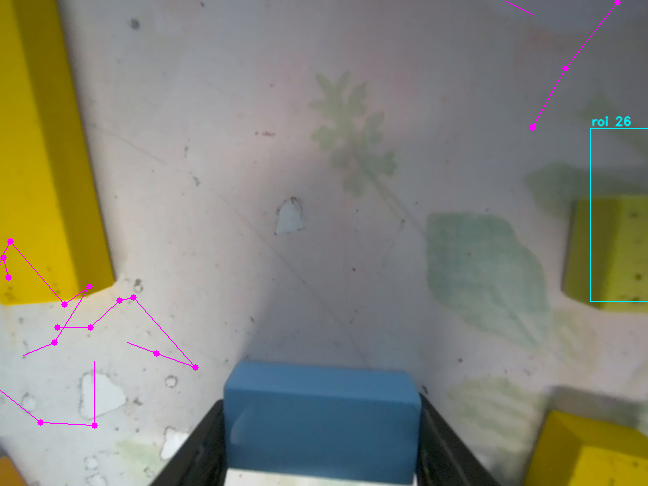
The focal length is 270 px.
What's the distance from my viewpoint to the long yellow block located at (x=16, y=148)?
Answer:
7.4 cm.
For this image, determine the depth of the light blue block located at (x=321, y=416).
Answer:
8.1 cm.
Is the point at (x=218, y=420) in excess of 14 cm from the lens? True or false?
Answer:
False.
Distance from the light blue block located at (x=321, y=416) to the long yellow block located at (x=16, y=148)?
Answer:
11.5 cm.
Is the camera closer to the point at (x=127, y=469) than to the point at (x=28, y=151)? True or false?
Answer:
False.
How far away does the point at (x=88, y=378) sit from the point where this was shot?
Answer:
10.0 cm.
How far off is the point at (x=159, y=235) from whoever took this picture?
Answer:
9.1 cm.
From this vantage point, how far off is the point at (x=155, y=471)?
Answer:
10.4 cm.
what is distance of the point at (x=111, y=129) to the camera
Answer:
8.7 cm.
